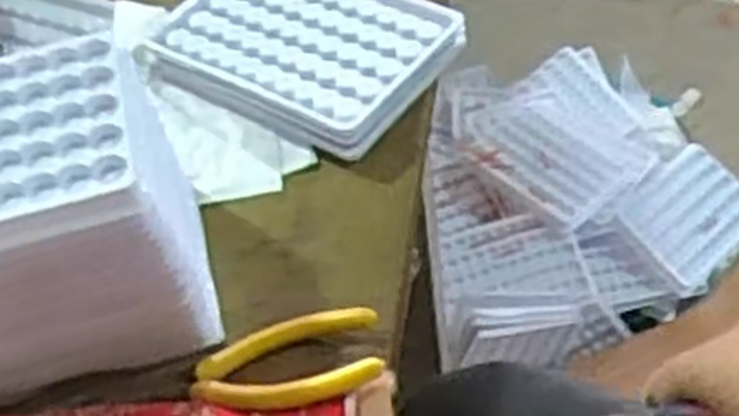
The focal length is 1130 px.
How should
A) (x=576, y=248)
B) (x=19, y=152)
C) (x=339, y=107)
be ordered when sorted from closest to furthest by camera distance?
(x=19, y=152) < (x=339, y=107) < (x=576, y=248)

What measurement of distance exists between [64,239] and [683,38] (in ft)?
4.563

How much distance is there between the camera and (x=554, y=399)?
47.9 cm

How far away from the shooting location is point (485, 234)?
94.3 cm

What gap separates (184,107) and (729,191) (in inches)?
23.19

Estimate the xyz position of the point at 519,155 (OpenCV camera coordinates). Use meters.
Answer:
(0.129, -0.045, 0.967)

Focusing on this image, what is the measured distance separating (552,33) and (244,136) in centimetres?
120.3

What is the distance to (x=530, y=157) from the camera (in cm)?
96.2

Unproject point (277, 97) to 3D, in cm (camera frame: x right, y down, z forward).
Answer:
(-4.1, -5.0, 50.7)

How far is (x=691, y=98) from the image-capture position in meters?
1.500

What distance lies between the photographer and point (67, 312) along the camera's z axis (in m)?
0.402

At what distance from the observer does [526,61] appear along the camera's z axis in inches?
64.57

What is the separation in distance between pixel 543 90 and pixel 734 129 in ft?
1.807

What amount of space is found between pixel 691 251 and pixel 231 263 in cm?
57.6

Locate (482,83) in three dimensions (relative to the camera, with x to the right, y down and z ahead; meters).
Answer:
(0.108, -0.119, 1.079)

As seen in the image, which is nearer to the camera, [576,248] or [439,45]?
[439,45]

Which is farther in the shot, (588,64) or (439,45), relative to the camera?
(588,64)

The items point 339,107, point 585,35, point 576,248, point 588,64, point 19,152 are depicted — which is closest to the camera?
point 19,152

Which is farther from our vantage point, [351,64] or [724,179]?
[724,179]

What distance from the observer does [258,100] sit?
0.511m

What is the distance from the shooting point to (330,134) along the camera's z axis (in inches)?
19.31

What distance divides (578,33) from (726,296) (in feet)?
2.596

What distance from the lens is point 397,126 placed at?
50.4 centimetres
